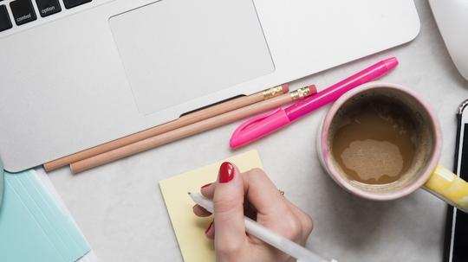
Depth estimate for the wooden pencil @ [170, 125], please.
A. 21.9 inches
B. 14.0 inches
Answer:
A
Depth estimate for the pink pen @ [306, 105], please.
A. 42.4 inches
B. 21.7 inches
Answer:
B
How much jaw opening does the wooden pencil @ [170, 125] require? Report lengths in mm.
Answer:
6 millimetres
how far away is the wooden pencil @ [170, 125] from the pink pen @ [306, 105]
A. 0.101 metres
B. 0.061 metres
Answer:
A
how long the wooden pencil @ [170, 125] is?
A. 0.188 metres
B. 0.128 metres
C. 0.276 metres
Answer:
A
